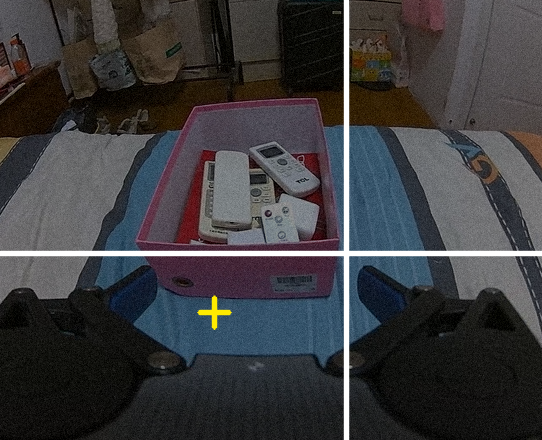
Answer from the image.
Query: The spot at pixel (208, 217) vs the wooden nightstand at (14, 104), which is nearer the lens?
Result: spot at pixel (208, 217)
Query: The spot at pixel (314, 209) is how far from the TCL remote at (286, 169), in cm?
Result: 9.6
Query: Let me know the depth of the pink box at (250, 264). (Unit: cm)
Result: 31.9
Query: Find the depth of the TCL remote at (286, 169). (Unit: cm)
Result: 48.4
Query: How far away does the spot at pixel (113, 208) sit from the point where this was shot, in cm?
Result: 49.5
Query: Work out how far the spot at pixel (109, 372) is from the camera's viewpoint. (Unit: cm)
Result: 5.3
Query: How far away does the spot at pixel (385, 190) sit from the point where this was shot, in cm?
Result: 48.2
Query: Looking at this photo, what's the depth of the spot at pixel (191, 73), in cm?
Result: 175.9
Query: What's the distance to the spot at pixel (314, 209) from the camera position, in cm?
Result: 42.1
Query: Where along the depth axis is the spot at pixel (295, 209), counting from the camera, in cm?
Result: 41.7
